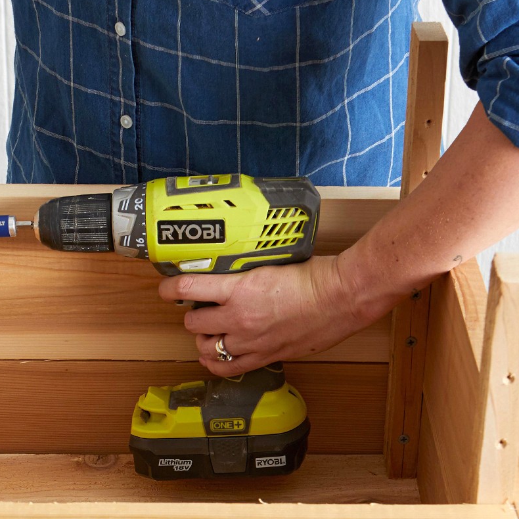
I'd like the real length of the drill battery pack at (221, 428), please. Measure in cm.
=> 13cm
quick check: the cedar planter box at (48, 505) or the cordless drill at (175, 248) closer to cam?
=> the cedar planter box
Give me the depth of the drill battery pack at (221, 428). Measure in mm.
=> 1259mm
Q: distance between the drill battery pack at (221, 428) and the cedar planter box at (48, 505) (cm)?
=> 30cm
